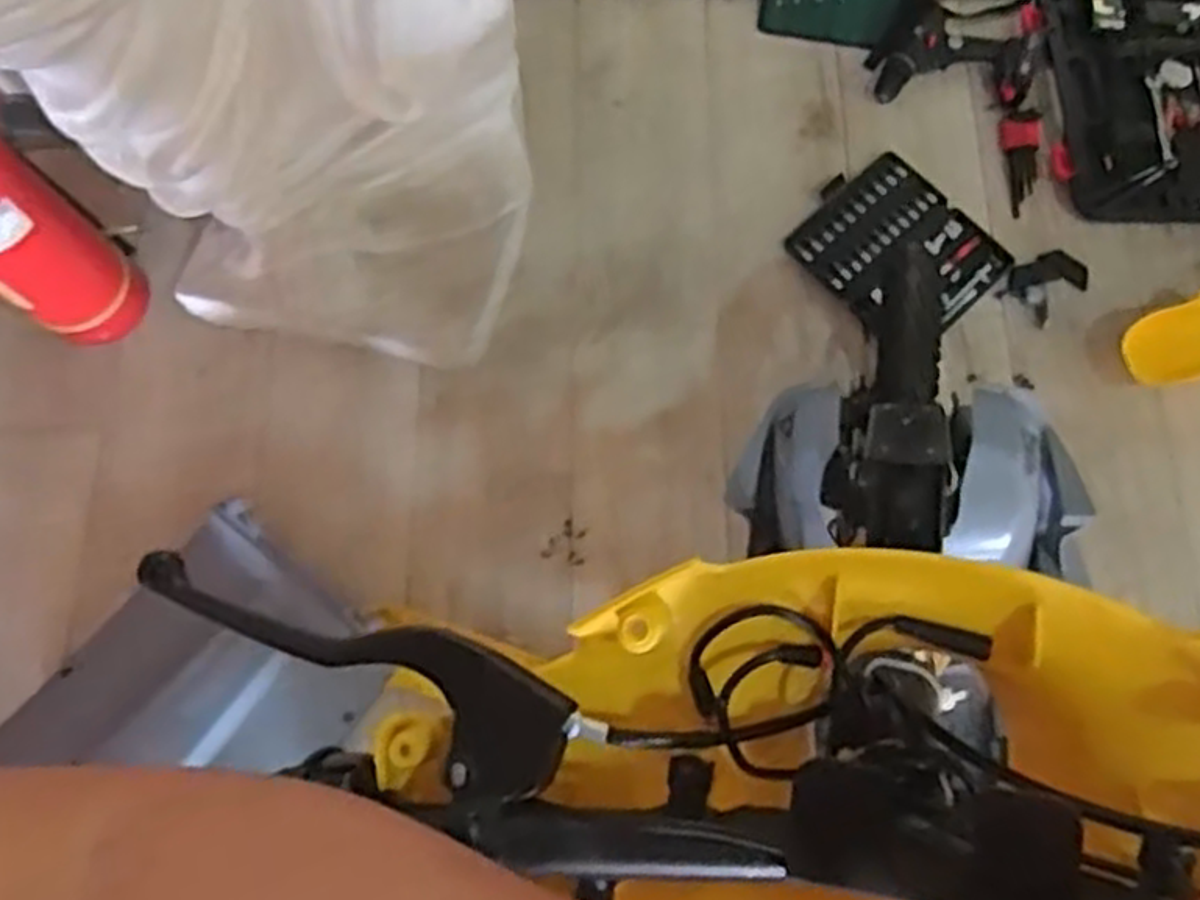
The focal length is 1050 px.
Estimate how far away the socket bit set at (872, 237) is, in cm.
147.0
